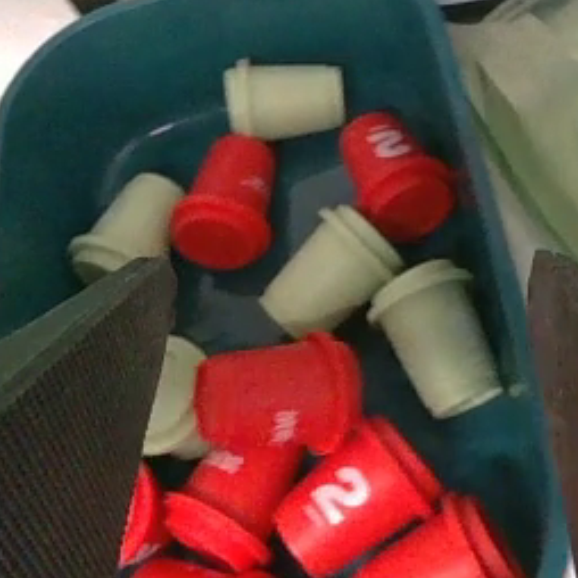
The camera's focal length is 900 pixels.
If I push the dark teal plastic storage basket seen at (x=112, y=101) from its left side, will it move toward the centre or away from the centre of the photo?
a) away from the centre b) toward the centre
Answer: b
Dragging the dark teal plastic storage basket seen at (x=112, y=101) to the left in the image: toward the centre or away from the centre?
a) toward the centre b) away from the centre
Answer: b
